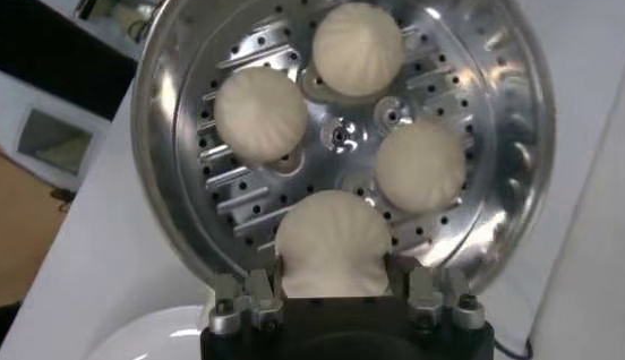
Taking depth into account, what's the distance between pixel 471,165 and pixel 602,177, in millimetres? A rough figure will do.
That's roughly 309 mm.
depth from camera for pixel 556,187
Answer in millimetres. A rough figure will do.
Close to 482 mm.
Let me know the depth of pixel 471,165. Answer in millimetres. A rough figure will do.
Around 313 mm.
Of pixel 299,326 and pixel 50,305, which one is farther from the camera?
Pixel 50,305 is more distant.
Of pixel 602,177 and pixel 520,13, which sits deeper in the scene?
The farther one is pixel 602,177.
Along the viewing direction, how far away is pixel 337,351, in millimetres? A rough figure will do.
Approximately 121 mm.
